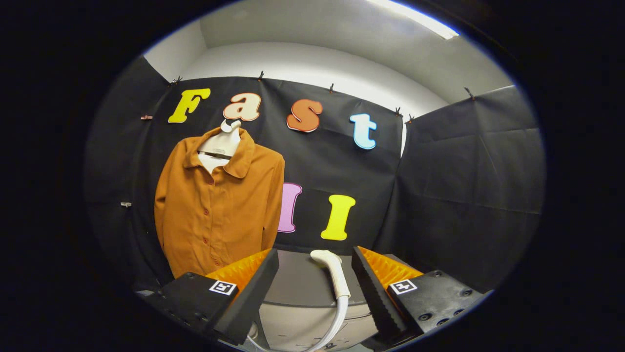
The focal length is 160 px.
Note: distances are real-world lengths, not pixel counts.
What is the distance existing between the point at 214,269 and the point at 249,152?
42.1 cm

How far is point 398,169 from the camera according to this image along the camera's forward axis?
998mm

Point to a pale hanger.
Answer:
(222, 141)

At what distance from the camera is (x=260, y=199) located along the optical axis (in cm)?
41.6

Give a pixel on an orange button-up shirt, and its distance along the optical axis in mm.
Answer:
(215,205), 382 mm

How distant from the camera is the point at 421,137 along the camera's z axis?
868 millimetres

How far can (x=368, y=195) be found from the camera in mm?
959

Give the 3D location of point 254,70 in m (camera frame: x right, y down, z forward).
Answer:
(-0.584, -1.215, 1.050)

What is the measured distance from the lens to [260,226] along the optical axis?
40.1cm

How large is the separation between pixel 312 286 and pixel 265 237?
206mm

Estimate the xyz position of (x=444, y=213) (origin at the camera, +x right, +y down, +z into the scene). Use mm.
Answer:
(617, 172, 574)

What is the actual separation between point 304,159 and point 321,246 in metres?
0.593

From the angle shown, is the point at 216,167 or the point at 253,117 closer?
the point at 216,167

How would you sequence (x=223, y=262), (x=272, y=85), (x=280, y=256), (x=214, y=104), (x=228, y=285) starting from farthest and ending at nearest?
1. (x=272, y=85)
2. (x=214, y=104)
3. (x=280, y=256)
4. (x=223, y=262)
5. (x=228, y=285)

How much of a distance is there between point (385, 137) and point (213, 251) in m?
1.150

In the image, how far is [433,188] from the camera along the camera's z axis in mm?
693

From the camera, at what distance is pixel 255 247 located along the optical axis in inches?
15.17

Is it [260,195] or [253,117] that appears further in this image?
[253,117]

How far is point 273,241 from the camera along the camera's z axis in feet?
1.516
